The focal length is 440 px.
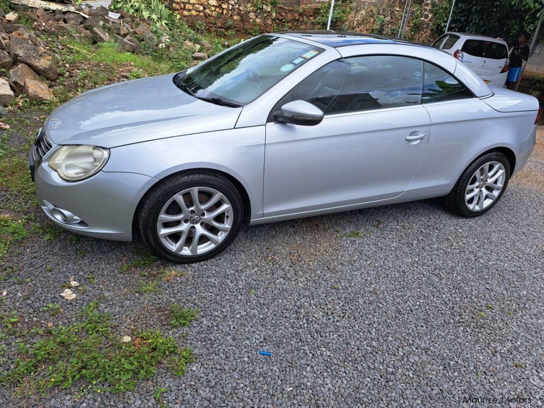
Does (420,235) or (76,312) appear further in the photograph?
(420,235)

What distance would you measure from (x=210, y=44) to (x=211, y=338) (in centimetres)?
1018

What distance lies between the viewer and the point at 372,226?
408 centimetres

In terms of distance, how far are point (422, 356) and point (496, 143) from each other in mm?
2345

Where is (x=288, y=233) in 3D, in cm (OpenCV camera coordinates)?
(15, 25, 382)

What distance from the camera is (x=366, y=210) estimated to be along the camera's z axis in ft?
14.3

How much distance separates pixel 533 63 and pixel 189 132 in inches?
662

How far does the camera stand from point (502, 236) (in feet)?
13.7

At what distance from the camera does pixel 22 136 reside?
495cm

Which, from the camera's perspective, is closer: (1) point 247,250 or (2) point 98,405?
(2) point 98,405

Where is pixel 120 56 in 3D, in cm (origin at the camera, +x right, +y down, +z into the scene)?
(-269, -261, 786)

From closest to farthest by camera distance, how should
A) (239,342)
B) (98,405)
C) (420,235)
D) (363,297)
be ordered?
(98,405)
(239,342)
(363,297)
(420,235)

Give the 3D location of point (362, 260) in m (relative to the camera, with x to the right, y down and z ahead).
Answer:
(0.73, 0.45, 3.57)

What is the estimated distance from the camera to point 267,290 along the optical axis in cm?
310

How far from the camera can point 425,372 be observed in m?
2.59

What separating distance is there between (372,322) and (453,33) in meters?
10.6

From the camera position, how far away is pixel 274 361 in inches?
100

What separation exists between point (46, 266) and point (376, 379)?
7.46ft

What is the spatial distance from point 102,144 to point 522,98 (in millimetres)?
3806

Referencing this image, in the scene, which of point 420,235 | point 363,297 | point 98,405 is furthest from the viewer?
point 420,235

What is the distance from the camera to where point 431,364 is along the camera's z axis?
2.64 metres

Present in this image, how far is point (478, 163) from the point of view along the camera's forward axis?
163 inches
